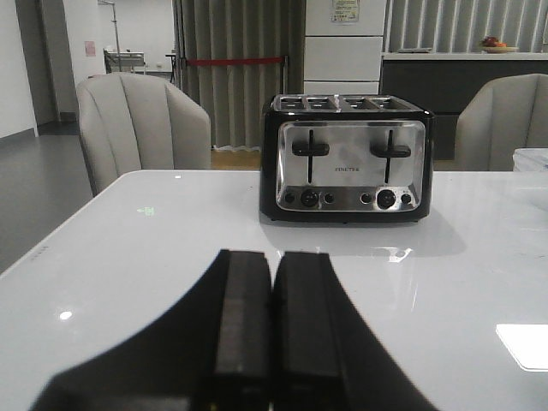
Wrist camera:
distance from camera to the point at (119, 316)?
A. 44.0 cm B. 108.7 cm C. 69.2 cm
A. 44.0 cm
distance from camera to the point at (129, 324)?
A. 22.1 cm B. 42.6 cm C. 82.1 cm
B. 42.6 cm
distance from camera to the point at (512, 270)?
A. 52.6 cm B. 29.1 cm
A. 52.6 cm
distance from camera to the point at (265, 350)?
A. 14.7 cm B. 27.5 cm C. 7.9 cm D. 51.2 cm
C. 7.9 cm
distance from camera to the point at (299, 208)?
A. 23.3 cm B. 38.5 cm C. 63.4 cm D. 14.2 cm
C. 63.4 cm
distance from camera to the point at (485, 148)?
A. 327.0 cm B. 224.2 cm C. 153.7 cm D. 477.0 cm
C. 153.7 cm
